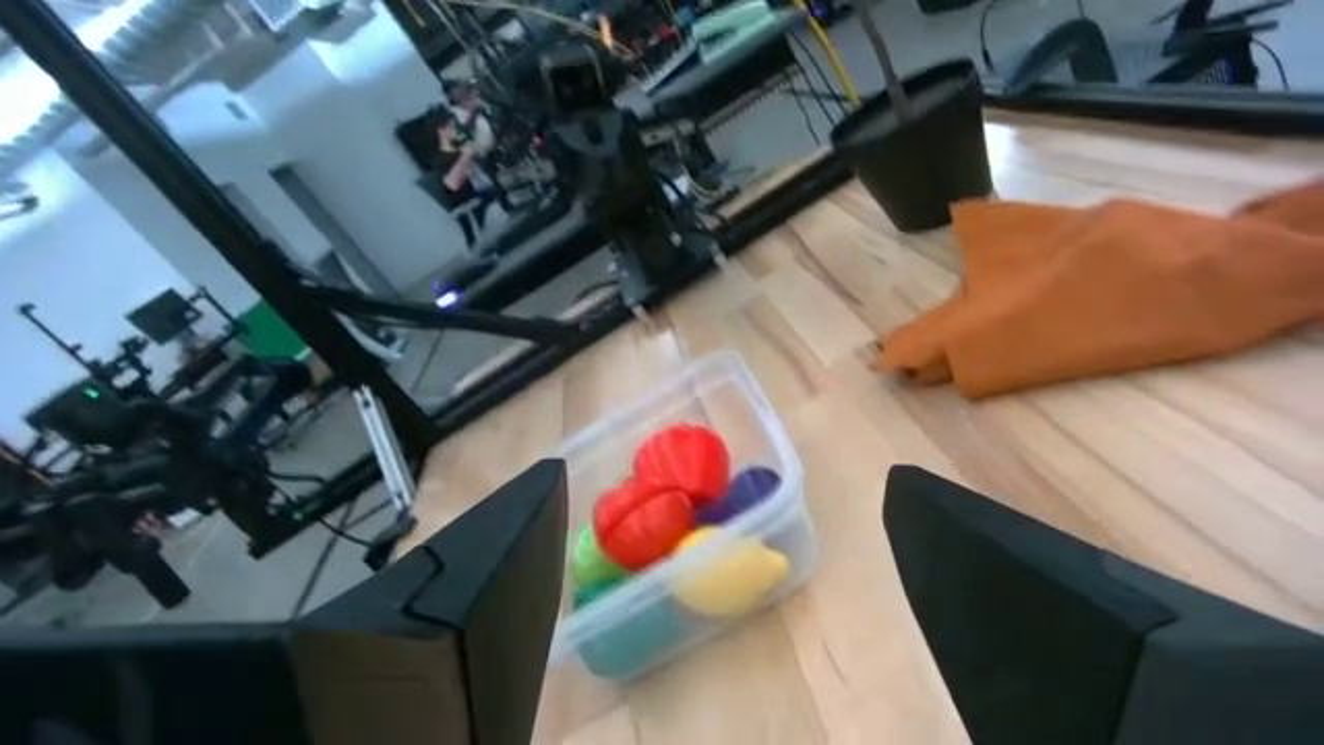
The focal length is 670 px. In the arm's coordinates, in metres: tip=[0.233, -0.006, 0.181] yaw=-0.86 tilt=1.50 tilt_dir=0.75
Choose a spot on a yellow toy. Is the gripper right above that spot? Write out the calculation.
Yellow toy: at (725, 588)
Going straight down, the gripper lands: below the picture
Gap right in the picture ~ -0.065 m
Gap up in the picture ~ 0.153 m
Picture right, in the arm's axes = (cos(yaw), sin(yaw)) = (cos(-0.86), sin(-0.86)) = (0.652, -0.758)
Picture up, in the arm's axes = (-sin(yaw), cos(yaw)) = (0.758, 0.652)
Move = gap right * picture right + gap up * picture up = -0.065 * (0.652, -0.758) + 0.153 * (0.758, 0.652) = (0.074, 0.149) m
New position = tip + move = (0.233, -0.006) + (0.074, 0.149) = (0.307, 0.143) m
Distance to move = sqrt(0.074**2 + 0.149**2) = 0.166 m
Lined up (within 0.02 m)? 0.166 >= 0.02, so no
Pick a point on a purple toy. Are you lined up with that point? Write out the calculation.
Purple toy: at (756, 483)
Going straight down, the gripper lands: below the picture
Gap right in the picture ~ -0.039 m
Gap up in the picture ~ 0.213 m
Picture right, in the arm's axes = (cos(yaw), sin(yaw)) = (cos(-0.86), sin(-0.86)) = (0.652, -0.758)
Picture up, in the arm's axes = (-sin(yaw), cos(yaw)) = (0.758, 0.652)
Move = gap right * picture right + gap up * picture up = -0.039 * (0.652, -0.758) + 0.213 * (0.758, 0.652) = (0.136, 0.168) m
New position = tip + move = (0.233, -0.006) + (0.136, 0.168) = (0.369, 0.162) m
Distance to move = sqrt(0.136**2 + 0.168**2) = 0.216 m
Lined up (within 0.02 m)? 0.216 >= 0.02, so no
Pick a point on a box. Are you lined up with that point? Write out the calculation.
Box: at (673, 607)
Going straight down, the gripper lands: below the picture
Gap right in the picture ~ -0.090 m
Gap up in the picture ~ 0.148 m
Picture right, in the arm's axes = (cos(yaw), sin(yaw)) = (cos(-0.86), sin(-0.86)) = (0.652, -0.758)
Picture up, in the arm's axes = (-sin(yaw), cos(yaw)) = (0.758, 0.652)
Move = gap right * picture right + gap up * picture up = -0.090 * (0.652, -0.758) + 0.148 * (0.758, 0.652) = (0.054, 0.165) m
New position = tip + move = (0.233, -0.006) + (0.054, 0.165) = (0.287, 0.159) m
Distance to move = sqrt(0.054**2 + 0.165**2) = 0.174 m
Lined up (within 0.02 m)? 0.174 >= 0.02, so no
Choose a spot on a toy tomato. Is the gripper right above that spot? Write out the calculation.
Toy tomato: at (642, 510)
Going straight down, the gripper lands: below the picture
Gap right in the picture ~ -0.093 m
Gap up in the picture ~ 0.194 m
Picture right, in the arm's axes = (cos(yaw), sin(yaw)) = (cos(-0.86), sin(-0.86)) = (0.652, -0.758)
Picture up, in the arm's axes = (-sin(yaw), cos(yaw)) = (0.758, 0.652)
Move = gap right * picture right + gap up * picture up = -0.093 * (0.652, -0.758) + 0.194 * (0.758, 0.652) = (0.086, 0.197) m
New position = tip + move = (0.233, -0.006) + (0.086, 0.197) = (0.319, 0.191) m
Distance to move = sqrt(0.086**2 + 0.197**2) = 0.215 m
Lined up (within 0.02 m)? 0.215 >= 0.02, so no
